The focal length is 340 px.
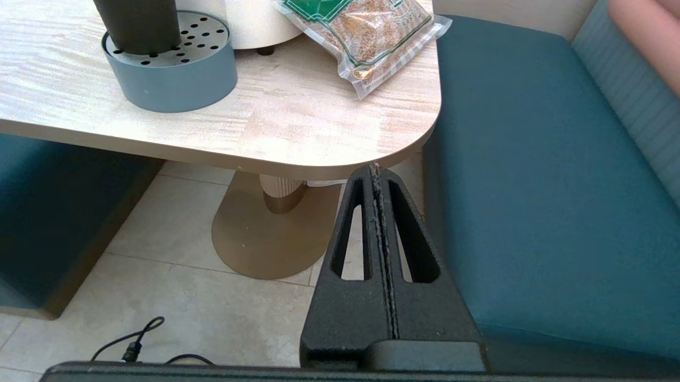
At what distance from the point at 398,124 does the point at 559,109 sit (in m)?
0.80

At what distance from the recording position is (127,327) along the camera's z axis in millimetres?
916

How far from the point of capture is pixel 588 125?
2.914 feet

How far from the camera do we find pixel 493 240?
639mm

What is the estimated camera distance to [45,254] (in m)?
0.78

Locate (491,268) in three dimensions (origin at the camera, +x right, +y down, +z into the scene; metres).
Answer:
(0.267, 0.135, 0.601)

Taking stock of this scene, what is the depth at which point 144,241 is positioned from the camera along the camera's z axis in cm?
108.0

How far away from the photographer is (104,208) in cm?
96.0

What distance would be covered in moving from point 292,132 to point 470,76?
33.51 inches

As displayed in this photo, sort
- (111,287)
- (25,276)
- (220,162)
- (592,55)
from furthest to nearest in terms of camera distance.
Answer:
(592,55), (111,287), (25,276), (220,162)

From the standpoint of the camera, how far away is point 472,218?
0.67 metres

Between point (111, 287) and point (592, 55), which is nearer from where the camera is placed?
point (111, 287)

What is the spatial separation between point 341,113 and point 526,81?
88.2 centimetres

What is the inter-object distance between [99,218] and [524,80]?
128.9 centimetres

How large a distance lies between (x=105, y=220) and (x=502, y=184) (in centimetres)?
105.8

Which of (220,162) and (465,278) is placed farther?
(465,278)

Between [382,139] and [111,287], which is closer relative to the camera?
[382,139]

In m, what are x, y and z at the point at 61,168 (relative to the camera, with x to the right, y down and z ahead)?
(-0.641, -0.055, 0.778)

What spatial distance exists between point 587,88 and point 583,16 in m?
0.49

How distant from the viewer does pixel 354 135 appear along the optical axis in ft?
1.11

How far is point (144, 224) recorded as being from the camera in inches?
43.94

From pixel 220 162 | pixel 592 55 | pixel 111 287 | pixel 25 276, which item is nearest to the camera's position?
pixel 220 162

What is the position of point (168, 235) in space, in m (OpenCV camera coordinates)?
(-0.555, 0.140, 1.097)
